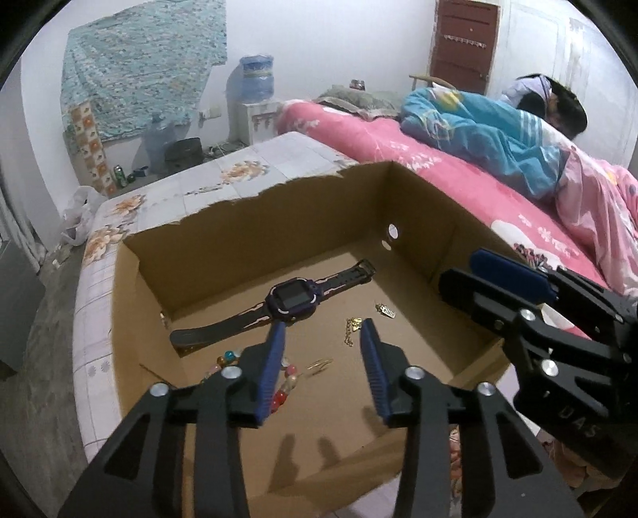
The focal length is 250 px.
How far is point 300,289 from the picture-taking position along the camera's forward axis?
257 millimetres

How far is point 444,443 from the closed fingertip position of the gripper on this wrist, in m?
0.09

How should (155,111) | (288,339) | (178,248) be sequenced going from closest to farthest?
(178,248) → (288,339) → (155,111)

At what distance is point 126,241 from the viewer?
162mm

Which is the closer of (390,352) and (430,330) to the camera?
(390,352)

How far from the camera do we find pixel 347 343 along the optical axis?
0.23m

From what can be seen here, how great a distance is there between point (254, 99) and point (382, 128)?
4.600 feet

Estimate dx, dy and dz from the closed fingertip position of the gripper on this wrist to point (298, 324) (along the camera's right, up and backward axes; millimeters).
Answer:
(-20, -22, -115)

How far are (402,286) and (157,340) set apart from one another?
267 millimetres

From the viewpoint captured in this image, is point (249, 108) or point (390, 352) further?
point (249, 108)

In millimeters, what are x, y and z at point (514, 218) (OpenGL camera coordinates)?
(379, 97, -357)

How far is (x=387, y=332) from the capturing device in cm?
24.2

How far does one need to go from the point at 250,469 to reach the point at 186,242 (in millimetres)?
207

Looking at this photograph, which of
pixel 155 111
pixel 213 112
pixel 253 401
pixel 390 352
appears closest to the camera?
pixel 253 401

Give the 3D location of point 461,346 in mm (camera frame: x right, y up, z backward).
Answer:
(158, -86, -229)

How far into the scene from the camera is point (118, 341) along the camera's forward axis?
0.11 m

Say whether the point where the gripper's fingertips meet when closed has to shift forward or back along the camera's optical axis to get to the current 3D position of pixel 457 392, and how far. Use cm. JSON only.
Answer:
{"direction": "back", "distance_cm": 6.3}

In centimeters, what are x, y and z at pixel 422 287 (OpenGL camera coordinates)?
(12.7, -2.3, -28.1)

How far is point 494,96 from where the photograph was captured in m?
1.53

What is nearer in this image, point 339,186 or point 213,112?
point 339,186

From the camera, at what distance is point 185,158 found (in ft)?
4.32

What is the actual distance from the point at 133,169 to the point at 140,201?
1601mm

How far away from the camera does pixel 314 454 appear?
161 millimetres

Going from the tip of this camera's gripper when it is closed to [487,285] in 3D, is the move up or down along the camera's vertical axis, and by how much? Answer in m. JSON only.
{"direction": "up", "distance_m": 0.027}

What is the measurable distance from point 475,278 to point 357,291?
0.594ft

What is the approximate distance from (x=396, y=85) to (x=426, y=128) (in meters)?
2.27

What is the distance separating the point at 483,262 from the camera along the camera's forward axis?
4.82 inches
